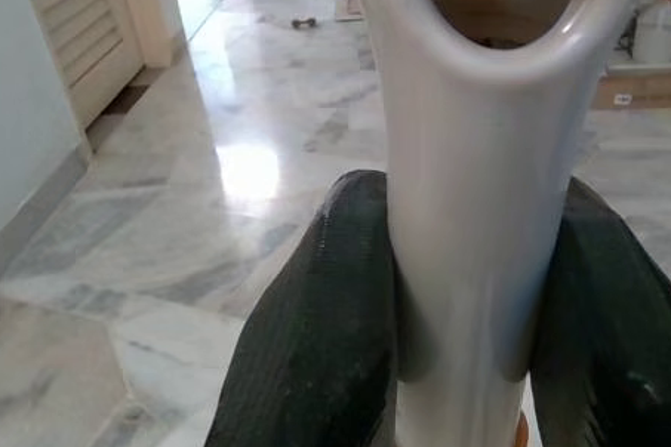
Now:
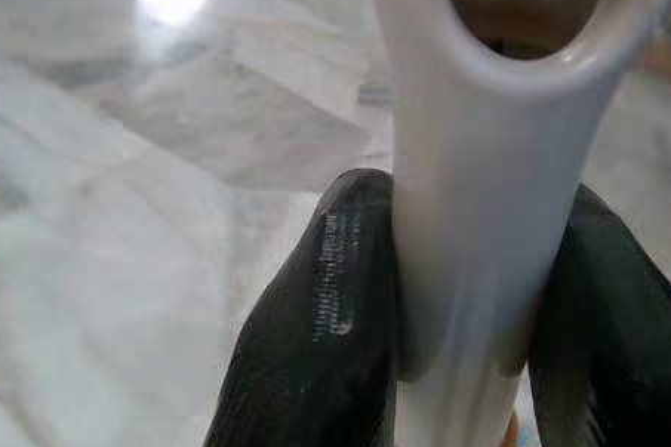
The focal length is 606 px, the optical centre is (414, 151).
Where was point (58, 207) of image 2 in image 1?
[209, 413]
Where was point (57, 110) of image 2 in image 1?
[186, 325]
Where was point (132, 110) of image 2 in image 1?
[247, 303]
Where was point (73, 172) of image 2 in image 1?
[213, 376]
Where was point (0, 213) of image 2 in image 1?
[163, 434]
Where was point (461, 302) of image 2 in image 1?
moved
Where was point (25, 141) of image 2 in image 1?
[168, 361]
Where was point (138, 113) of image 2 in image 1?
[253, 304]
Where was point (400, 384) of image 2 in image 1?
on the gripper
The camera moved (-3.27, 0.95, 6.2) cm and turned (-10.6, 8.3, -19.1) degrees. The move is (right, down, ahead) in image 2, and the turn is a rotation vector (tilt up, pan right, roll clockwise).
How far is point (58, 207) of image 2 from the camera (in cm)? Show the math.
Match in image 1: (209, 413)
Lens distortion: small
Corrected for the turn = (209, 413) rotated by (10.6, -8.3, 19.1) degrees = (61, 208)
Disparity in x = 61 - 58 = 3 px, too small to triangulate
Depth ≈ 88.0 cm
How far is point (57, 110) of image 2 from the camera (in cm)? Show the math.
Match in image 1: (186, 325)
Lens distortion: small
Corrected for the turn = (186, 325) rotated by (10.6, -8.3, 19.1) degrees = (59, 117)
Disparity in y = 117 - 110 = 7 px, too small to triangulate
Depth ≈ 100.1 cm
